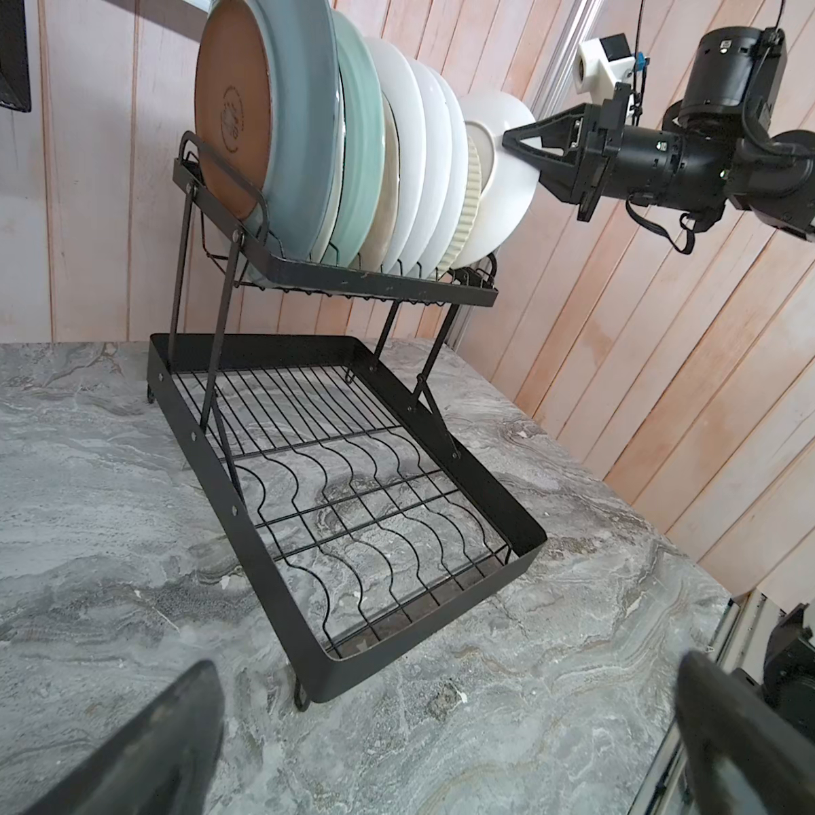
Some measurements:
forward gripper travel left to the dish rack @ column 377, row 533 (centimetres): 34
the dish rack left/right of gripper: left
